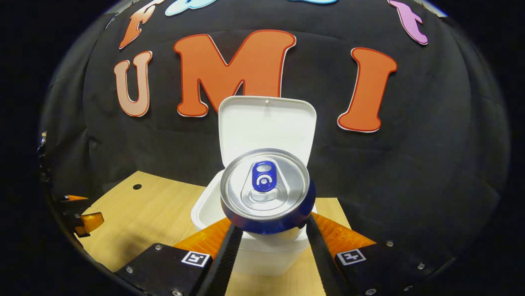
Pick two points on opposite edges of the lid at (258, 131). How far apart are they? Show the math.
True size ≈ 19.1 cm
Opposite edges: (219, 131), (314, 131)
Size in pixels = 314 - 219 = 95 px
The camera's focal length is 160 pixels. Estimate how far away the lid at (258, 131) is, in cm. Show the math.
Depth = focal length * true size / size in pixels = 160 * 19.1 / 95 = 32.2 cm
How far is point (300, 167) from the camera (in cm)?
9.6
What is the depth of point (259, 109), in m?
0.290
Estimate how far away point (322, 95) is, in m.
0.397
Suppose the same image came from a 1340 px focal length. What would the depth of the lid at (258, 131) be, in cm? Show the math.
Depth = focal length * true size / size in pixels = 1340 * 19.1 / 95 = 269.4 cm
